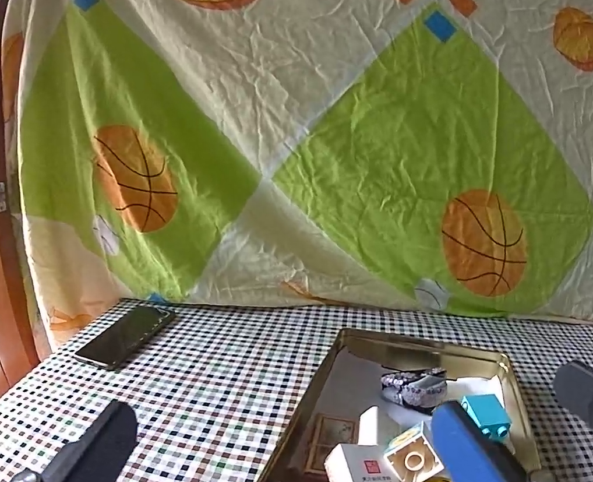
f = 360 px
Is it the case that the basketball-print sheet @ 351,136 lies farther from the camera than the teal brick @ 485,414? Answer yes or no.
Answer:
Yes.
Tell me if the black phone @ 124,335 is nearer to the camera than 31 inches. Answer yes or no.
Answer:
Yes.
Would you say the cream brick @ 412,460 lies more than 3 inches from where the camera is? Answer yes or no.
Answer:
Yes.
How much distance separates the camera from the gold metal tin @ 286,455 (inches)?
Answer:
8.9 inches.
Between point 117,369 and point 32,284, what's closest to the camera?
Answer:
Point 117,369.
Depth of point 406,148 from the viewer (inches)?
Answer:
17.6 inches.
